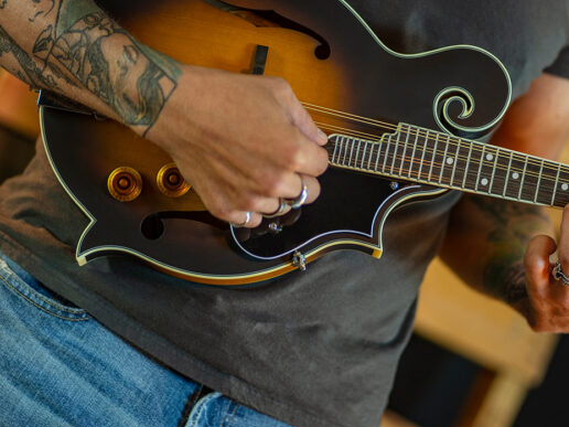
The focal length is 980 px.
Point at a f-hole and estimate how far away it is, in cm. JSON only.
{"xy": [257, 14], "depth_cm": 72.8}
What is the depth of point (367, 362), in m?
0.831
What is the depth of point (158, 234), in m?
0.725
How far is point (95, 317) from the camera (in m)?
0.748
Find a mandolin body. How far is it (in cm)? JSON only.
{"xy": [315, 71], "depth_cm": 73.3}
